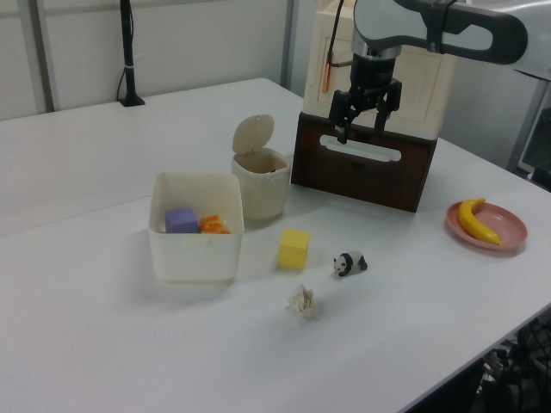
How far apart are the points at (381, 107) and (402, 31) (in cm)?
28.1
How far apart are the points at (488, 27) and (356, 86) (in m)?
0.318
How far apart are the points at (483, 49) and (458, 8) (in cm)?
6.2
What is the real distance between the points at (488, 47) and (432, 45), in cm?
7.5
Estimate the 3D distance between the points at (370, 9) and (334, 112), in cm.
25.3
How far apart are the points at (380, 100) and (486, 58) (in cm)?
32.2
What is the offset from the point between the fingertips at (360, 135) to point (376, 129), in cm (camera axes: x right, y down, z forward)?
3.6, -1.5, 2.1
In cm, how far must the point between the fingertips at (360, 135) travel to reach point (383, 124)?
5.0
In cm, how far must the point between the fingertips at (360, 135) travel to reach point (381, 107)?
6.7
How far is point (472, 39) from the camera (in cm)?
65.0
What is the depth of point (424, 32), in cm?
69.0
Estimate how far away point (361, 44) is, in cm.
88.1
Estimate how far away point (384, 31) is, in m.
0.728
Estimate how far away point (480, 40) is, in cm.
64.4
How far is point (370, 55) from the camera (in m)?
0.880
